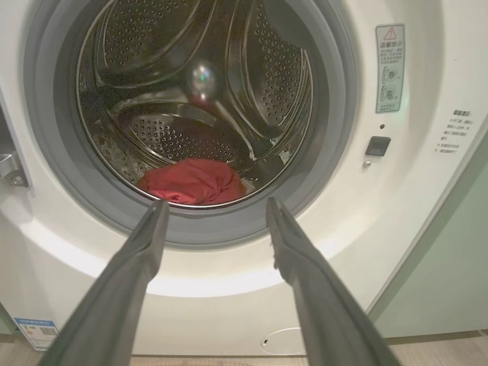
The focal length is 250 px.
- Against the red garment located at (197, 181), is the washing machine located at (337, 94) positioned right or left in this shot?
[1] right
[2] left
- [1] right
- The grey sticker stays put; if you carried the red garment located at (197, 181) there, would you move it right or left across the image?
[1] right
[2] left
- [1] right
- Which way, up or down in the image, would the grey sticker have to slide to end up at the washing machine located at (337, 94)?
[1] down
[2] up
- [1] down
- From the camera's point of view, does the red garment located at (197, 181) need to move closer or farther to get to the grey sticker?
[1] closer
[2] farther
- [1] closer
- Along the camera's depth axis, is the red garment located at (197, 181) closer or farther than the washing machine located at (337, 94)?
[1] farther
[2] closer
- [1] farther
